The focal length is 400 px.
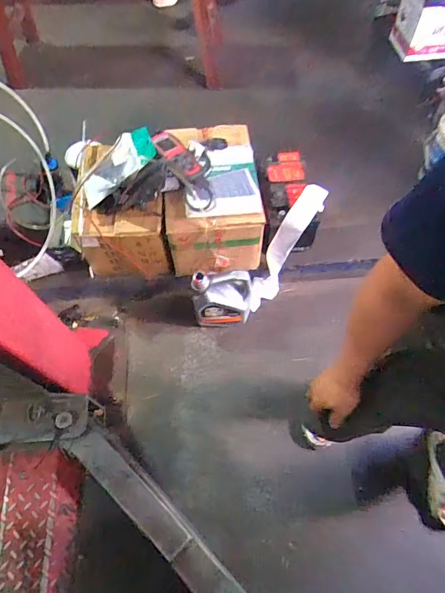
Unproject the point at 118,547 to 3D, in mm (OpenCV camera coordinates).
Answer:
(-303, 729, 1159)

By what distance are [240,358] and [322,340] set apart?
0.289 metres

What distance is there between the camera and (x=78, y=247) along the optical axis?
1.311 m

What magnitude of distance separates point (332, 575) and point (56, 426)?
887 millimetres

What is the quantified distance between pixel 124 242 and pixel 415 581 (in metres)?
1.305

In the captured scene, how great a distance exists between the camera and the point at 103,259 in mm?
1333

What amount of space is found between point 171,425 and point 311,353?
0.523 m

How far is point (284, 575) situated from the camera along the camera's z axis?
1.135 m

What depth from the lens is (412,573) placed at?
1142 millimetres

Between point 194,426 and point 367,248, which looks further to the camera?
point 367,248

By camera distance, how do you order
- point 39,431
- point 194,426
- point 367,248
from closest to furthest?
point 39,431
point 194,426
point 367,248

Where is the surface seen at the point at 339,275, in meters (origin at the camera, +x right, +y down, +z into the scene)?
(0.448, -0.079, 1.528)

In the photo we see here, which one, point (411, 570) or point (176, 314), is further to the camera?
point (176, 314)

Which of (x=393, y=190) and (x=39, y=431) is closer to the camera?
(x=39, y=431)

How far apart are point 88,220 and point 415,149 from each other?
134.6cm

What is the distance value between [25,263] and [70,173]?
1.417 ft

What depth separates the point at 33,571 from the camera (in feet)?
3.619

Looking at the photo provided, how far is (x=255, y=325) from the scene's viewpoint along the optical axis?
57.56 inches

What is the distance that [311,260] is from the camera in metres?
1.477

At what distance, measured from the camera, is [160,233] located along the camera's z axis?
1.225 m

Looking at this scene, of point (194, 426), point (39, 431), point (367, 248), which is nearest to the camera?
point (39, 431)

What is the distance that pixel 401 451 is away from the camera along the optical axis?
49.03 inches

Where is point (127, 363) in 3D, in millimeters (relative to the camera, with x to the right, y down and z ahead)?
(-325, 229, 1366)
